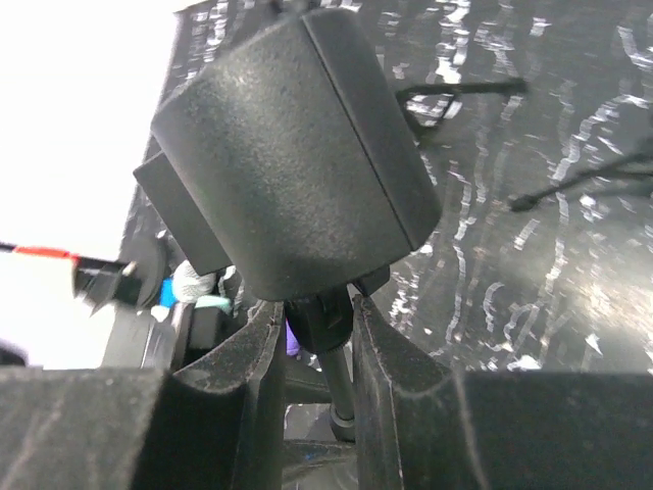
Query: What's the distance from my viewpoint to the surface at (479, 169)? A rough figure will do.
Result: Roughly 354 mm
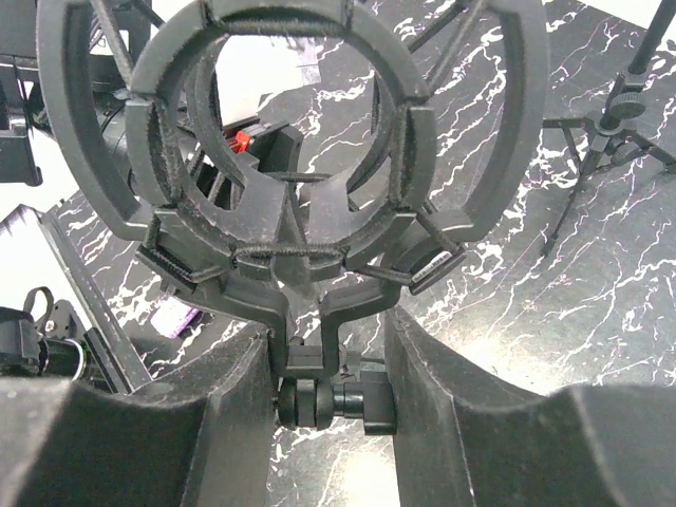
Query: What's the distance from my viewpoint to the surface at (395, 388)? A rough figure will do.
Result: Roughly 117 mm
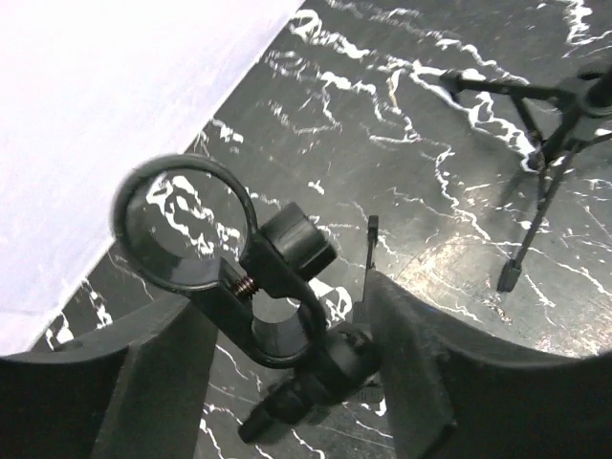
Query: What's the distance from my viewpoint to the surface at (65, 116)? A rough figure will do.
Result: Roughly 262 mm
